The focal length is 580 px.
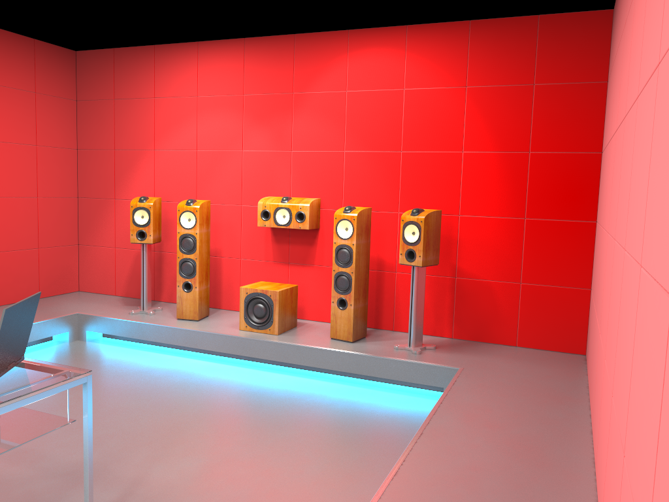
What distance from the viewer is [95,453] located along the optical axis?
3041mm

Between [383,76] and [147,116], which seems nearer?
[383,76]

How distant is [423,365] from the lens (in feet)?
13.1

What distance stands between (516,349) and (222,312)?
262 centimetres

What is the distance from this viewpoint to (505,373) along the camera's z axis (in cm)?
383

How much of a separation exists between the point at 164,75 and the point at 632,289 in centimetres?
498

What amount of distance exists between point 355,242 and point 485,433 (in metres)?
1.89

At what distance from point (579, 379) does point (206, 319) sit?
3022 mm

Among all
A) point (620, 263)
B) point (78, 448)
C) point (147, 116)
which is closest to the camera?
point (620, 263)

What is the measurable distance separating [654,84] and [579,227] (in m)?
3.00

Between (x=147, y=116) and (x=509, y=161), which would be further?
(x=147, y=116)

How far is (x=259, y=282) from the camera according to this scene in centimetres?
499

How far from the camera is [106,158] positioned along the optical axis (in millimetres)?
5912

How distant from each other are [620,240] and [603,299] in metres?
0.76

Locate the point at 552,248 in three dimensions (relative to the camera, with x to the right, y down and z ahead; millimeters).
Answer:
(1640, -22, 4362)

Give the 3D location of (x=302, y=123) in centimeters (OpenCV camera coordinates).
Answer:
(-28, -111, 506)

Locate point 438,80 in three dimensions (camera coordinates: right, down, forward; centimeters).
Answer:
(82, -135, 458)

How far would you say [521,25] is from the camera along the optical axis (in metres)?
4.31

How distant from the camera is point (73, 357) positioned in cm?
470

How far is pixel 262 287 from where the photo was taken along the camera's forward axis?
4.70 meters

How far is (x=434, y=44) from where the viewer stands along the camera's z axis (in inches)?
180

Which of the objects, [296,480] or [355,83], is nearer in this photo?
[296,480]

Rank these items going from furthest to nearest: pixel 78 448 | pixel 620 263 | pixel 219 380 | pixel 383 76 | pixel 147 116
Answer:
1. pixel 147 116
2. pixel 383 76
3. pixel 219 380
4. pixel 78 448
5. pixel 620 263
